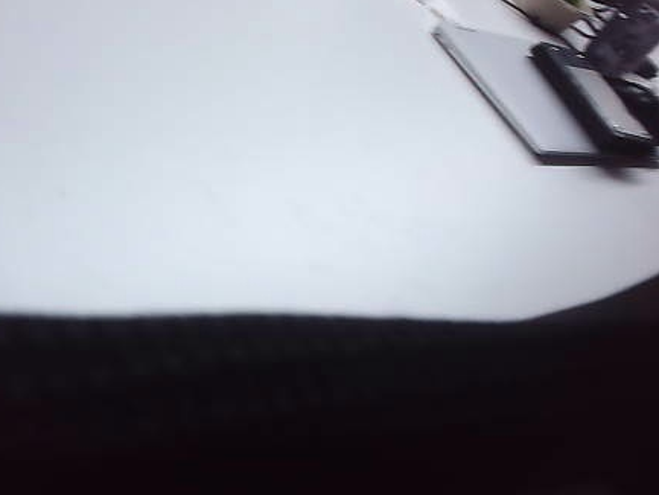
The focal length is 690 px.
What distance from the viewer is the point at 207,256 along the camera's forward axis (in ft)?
1.276

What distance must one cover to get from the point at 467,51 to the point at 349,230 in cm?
40.2

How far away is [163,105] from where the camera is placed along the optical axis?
0.457 meters

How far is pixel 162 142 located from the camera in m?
0.431

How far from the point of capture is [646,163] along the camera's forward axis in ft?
2.713

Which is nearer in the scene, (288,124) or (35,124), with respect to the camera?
(35,124)

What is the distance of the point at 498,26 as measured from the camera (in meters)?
0.928

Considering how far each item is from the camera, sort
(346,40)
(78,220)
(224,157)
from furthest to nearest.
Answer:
(346,40)
(224,157)
(78,220)

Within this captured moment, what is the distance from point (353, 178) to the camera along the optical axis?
51.7 cm

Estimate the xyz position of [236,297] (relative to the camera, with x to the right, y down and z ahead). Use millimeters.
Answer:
(-51, 28, 380)

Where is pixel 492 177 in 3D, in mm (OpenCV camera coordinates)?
(147, -64, 633)

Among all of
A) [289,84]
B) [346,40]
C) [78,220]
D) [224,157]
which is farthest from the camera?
[346,40]

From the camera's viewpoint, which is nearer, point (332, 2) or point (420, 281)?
point (420, 281)

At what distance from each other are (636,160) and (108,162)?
64.0 cm

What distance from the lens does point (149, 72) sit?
0.474 metres

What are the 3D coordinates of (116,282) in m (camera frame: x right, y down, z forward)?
(-0.108, 0.018, 0.345)

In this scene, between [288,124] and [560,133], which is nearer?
[288,124]

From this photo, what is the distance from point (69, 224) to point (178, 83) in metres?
0.170

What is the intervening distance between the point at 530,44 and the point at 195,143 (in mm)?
603

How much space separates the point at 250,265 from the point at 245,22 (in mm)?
284

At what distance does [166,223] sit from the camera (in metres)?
0.389

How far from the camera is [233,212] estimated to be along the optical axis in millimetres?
424

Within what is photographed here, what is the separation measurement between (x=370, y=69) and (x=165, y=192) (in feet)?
1.045
